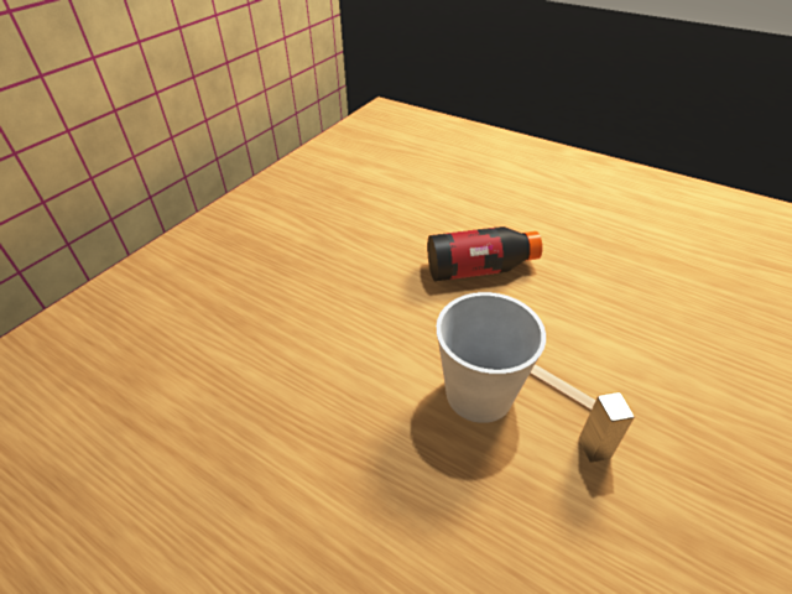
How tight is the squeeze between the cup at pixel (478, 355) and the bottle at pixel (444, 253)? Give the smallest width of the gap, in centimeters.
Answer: ~9.7 cm
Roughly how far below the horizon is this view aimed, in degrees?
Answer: ~44°
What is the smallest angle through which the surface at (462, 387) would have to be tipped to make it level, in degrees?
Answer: ~81°
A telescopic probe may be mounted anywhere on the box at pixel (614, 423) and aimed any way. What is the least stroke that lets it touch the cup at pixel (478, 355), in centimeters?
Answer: ~4.7 cm
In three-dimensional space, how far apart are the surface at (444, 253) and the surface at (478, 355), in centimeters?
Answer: ~11.4 cm
